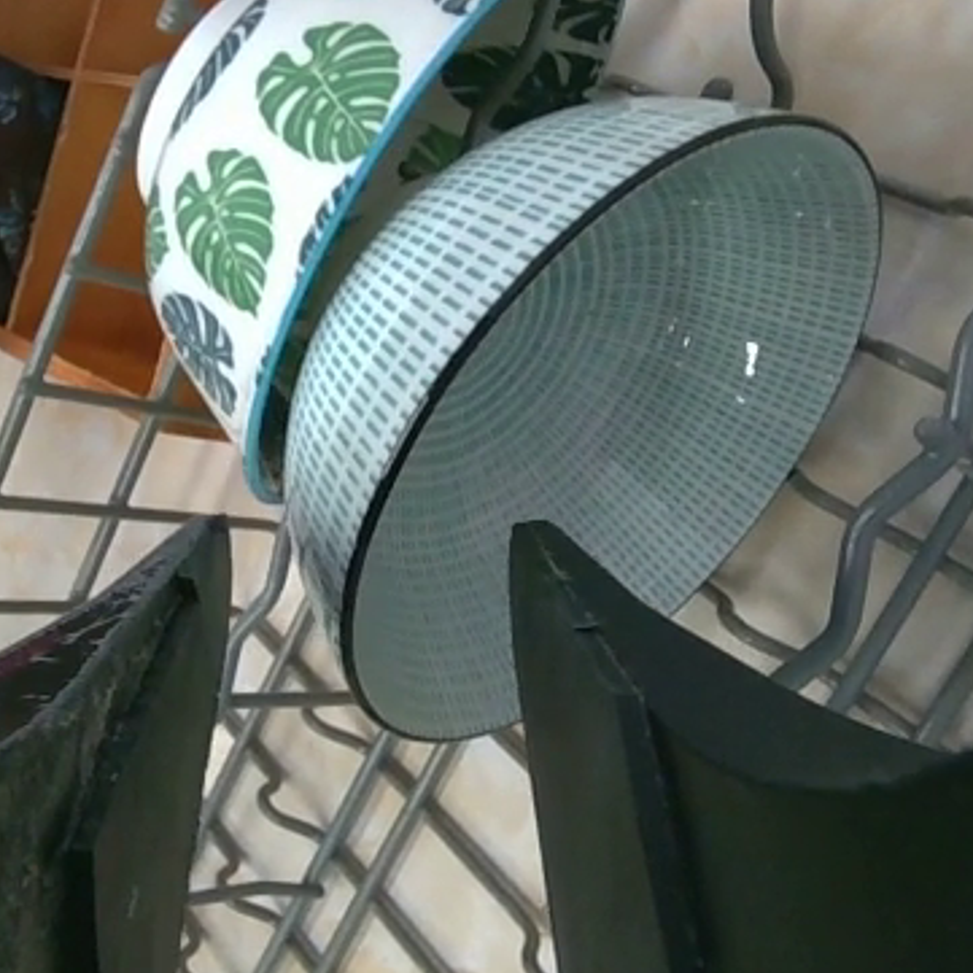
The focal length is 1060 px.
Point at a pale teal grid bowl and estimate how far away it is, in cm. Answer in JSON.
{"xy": [594, 338], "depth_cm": 19.2}
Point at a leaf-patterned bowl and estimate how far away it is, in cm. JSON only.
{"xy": [319, 101], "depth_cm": 15.3}
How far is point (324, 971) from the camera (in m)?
0.270
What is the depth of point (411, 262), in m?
0.135
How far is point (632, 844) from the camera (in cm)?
8.1
